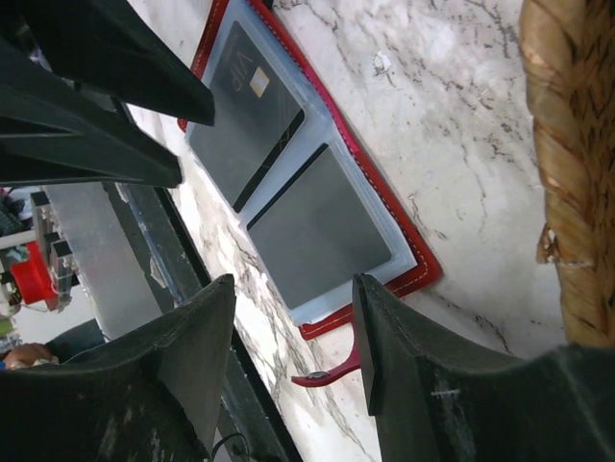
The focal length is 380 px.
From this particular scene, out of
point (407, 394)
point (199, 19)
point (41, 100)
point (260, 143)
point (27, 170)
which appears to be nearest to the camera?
point (407, 394)

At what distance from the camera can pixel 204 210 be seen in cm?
27.0

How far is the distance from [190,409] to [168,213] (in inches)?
10.51

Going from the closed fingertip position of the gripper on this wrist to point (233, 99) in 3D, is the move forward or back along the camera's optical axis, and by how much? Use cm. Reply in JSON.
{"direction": "forward", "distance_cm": 3.6}

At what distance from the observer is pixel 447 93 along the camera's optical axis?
0.393 ft

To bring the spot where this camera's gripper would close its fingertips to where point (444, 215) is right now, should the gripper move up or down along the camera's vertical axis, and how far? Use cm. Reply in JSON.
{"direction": "up", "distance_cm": 2.6}

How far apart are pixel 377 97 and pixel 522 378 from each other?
0.120m

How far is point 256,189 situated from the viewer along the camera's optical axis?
196 mm

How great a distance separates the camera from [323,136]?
154mm

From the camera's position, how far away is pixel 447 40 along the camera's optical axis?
11.5cm

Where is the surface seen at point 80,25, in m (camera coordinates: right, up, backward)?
(-0.088, 0.080, -0.143)

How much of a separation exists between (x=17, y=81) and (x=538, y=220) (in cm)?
15.9

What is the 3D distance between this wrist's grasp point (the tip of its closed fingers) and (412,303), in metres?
0.050

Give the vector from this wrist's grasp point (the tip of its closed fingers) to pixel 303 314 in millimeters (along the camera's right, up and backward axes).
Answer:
(2, -23, -52)

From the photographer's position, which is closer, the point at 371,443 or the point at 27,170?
the point at 27,170

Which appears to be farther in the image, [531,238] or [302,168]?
[302,168]

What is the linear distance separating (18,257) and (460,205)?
2.342 meters

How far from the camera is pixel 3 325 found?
60.47 inches

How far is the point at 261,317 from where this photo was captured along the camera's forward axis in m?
0.255

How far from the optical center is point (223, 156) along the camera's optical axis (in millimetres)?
206

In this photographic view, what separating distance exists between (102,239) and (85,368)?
1.709ft

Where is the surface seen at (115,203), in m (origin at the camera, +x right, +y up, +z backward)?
(-0.217, 0.034, -0.418)

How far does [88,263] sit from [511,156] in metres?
0.704

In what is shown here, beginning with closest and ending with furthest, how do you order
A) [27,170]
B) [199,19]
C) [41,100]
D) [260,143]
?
[41,100]
[27,170]
[260,143]
[199,19]

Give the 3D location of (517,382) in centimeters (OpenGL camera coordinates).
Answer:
(2.2, -1.6, -3.9)

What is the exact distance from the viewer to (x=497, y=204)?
0.390 ft

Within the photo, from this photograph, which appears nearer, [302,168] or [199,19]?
[302,168]
